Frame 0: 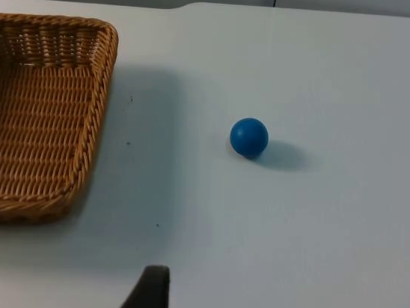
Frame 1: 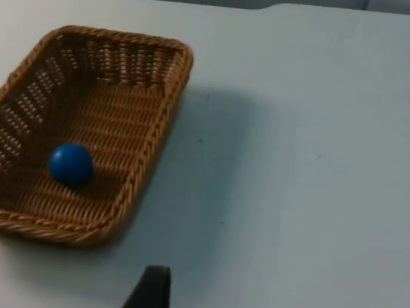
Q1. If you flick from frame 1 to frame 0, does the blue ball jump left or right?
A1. Right

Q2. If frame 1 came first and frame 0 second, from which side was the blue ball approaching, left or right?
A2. Left

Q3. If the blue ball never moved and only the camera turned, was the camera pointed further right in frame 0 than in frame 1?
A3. No

